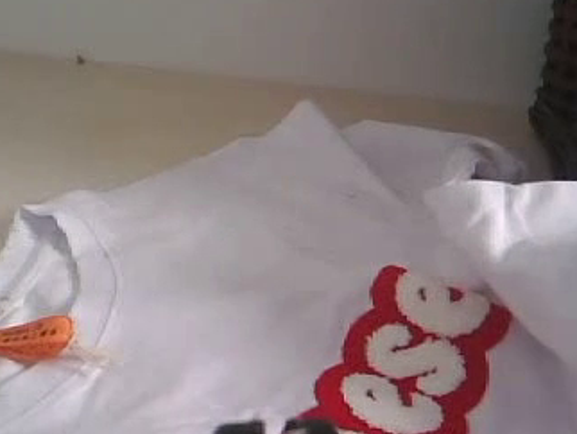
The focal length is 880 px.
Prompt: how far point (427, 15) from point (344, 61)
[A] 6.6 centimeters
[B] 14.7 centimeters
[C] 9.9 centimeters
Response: A

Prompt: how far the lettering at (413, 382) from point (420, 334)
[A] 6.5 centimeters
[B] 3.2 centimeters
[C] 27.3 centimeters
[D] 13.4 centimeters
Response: B

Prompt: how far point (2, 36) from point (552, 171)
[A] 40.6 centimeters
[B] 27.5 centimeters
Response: A

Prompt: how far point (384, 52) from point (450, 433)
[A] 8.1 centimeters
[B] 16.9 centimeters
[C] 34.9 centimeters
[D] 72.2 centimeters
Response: C

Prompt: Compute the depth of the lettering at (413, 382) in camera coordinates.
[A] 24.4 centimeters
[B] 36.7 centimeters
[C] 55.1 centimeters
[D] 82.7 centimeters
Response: B

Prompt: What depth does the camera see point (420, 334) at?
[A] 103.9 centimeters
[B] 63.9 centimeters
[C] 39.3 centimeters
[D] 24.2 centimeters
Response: C

